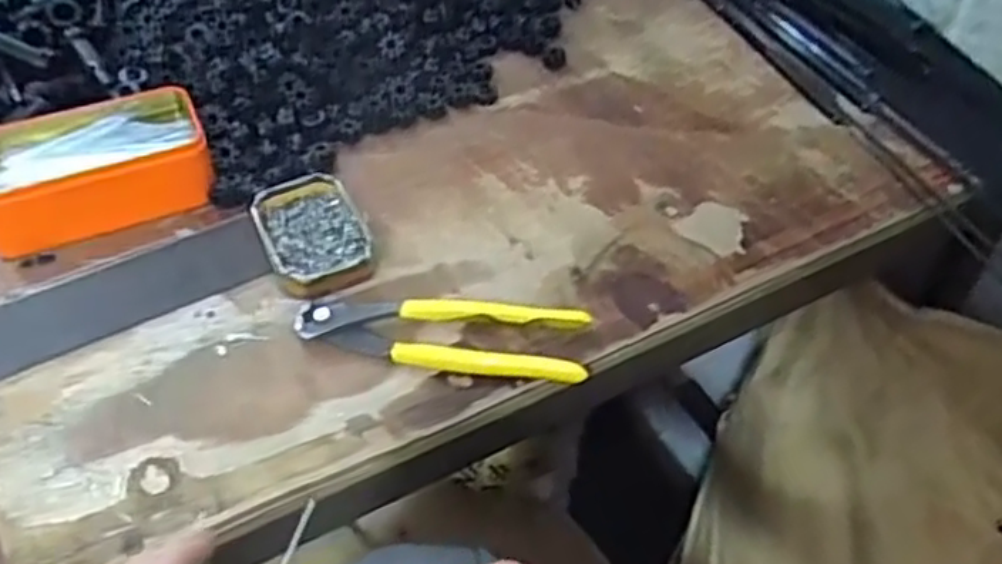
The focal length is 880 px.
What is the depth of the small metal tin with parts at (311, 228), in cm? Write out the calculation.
Edges: (294, 179), (338, 289)
Real span across the view ~ 7.4 cm
Apparent span = sqrt((338 - 294)**2 + (289 - 179)**2) = 118 px
Distance = focal length * real span / apparent span = 880 * 7.4 / 118 = 55.2 cm
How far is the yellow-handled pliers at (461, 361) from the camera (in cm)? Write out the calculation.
Edges: (307, 340), (582, 365)
Real span across the view ~ 15.7 cm
Apparent span = sqrt((582 - 307)**2 + (365 - 340)**2) = 276 px
Distance = focal length * real span / apparent span = 880 * 15.7 / 276 = 50.1 cm
